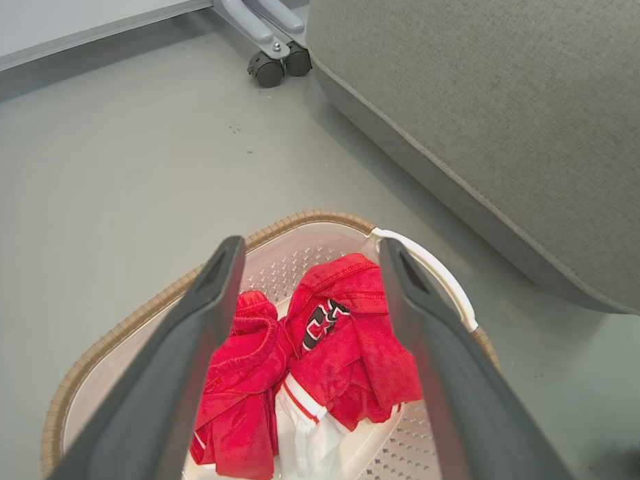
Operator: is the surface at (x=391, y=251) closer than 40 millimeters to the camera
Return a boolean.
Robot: false
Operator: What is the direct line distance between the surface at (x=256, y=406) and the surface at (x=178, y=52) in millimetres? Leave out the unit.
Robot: 628
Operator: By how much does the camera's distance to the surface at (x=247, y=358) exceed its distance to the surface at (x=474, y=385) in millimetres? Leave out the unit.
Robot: 239
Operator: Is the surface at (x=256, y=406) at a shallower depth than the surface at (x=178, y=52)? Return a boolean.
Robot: true
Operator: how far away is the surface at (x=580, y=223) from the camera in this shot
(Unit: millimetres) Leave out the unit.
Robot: 323
